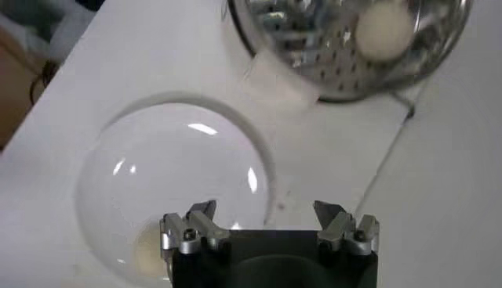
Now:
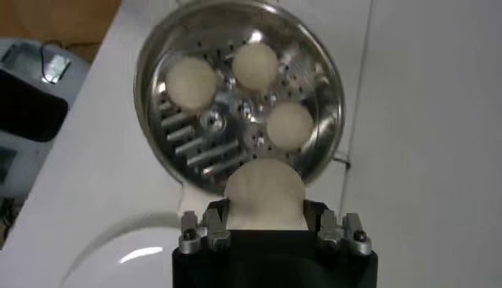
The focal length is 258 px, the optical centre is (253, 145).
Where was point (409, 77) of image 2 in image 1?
out of view
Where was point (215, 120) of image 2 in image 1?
out of view
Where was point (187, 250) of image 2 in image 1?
on the gripper
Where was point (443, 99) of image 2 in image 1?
out of view
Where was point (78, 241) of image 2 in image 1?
[125, 100]
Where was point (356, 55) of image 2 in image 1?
out of view
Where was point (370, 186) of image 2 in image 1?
[435, 134]
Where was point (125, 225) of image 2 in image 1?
[173, 98]
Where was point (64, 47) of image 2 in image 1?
out of view
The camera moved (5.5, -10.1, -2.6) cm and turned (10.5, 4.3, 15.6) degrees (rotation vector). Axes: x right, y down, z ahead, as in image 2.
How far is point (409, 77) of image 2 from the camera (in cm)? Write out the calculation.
In image 1: out of view, so can't triangulate
Estimated depth ≈ 51.1 cm
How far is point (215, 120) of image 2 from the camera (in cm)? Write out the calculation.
In image 1: out of view, so can't triangulate
Estimated depth ≈ 40.2 cm
